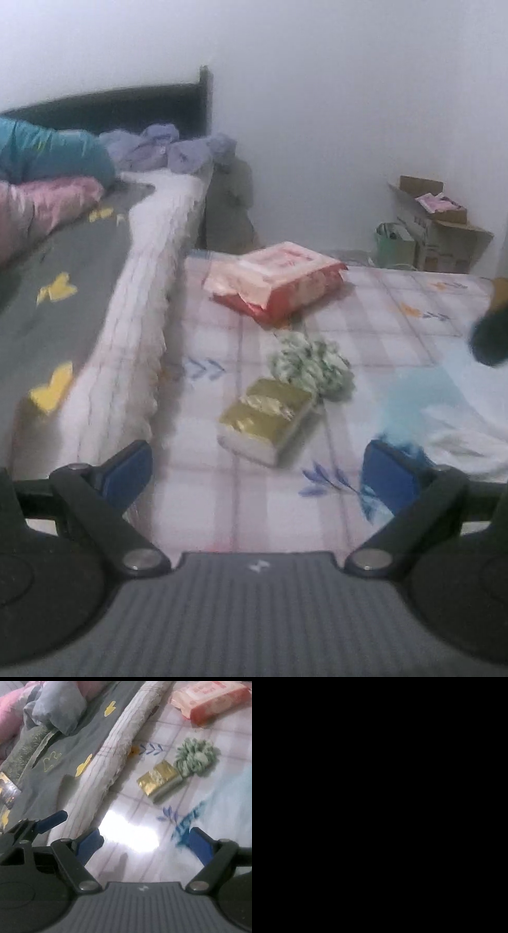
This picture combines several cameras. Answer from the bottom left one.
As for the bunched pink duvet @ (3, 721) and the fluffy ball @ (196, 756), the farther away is the bunched pink duvet.
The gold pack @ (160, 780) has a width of 77 millimetres.
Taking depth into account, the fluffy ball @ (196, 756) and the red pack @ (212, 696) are 178 millimetres apart.
